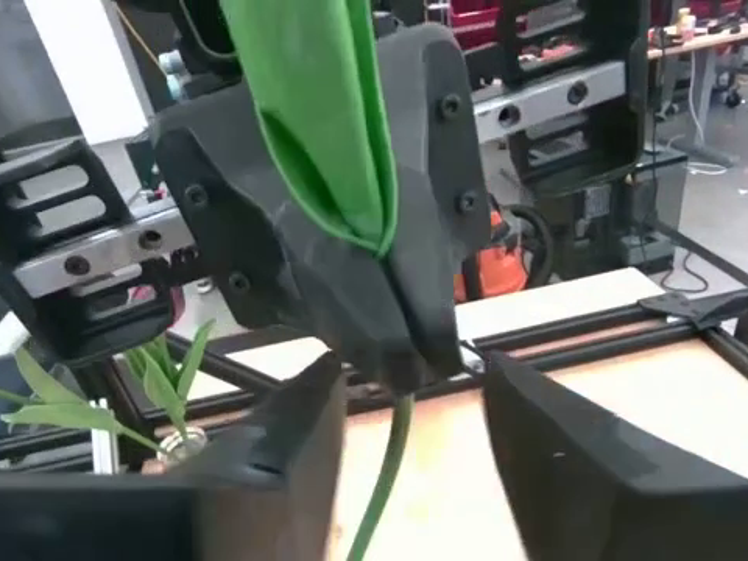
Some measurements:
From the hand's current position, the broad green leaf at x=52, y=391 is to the left.
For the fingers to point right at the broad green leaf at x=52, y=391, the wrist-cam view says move down.
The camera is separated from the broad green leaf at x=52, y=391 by 36.1 centimeters.
